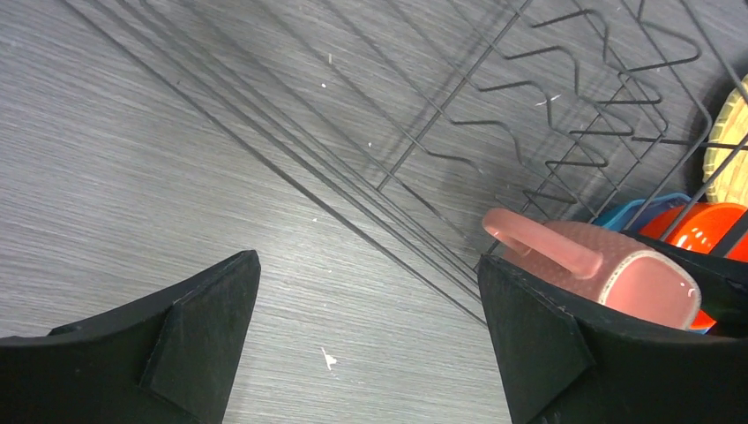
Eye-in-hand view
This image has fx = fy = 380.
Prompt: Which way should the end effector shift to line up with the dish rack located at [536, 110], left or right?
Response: right

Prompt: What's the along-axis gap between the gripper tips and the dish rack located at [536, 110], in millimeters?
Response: about 193 mm

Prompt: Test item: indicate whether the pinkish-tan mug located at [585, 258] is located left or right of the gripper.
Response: right

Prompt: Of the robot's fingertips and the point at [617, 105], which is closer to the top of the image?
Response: the point at [617, 105]

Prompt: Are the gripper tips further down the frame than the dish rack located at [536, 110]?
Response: yes

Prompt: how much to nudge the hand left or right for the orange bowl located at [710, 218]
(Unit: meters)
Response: right 0.275 m

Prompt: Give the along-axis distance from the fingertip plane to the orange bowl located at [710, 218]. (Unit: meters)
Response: about 0.109 m

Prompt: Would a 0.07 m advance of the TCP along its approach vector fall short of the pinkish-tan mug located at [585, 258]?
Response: no

